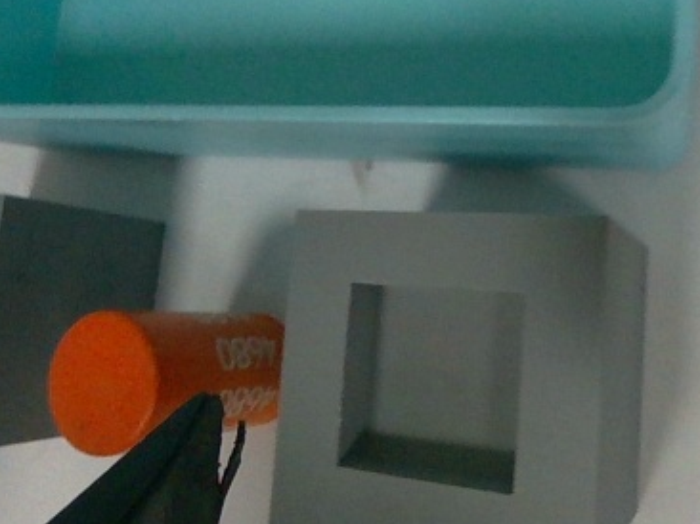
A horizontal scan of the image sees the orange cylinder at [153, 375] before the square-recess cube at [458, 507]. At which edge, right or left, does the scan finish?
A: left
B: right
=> B: right
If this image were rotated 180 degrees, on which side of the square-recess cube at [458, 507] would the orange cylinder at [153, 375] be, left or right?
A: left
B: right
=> B: right
